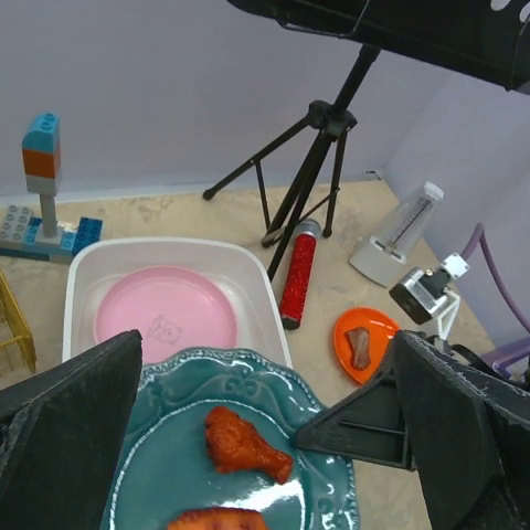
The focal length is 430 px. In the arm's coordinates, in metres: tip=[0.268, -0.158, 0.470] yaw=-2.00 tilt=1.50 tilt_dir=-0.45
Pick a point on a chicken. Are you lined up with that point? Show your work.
Chicken: pixel (236, 447)
Where the gripper would land, going straight down: (183, 459)
Gap right in the picture ≈ 0.031 m
Gap up in the picture ≈ 0.005 m
Picture right, in the arm's axes = (cos(yaw), sin(yaw)) = (cos(-2.00), sin(-2.00)) = (-0.416, -0.909)
Picture up, in the arm's axes = (-sin(yaw), cos(yaw)) = (0.909, -0.416)
Move = gap right × picture right + gap up × picture up = 0.031 × (-0.416, -0.909) + 0.005 × (0.909, -0.416) = (-0.008, -0.030) m
New position = tip + move = (0.268, -0.158) + (-0.008, -0.030) = (0.260, -0.188) m
Distance to move = √((-0.008)² + (-0.030)²) = 0.031 m
Lined up (within 0.02 m)? 0.031 ≥ 0.02, so no
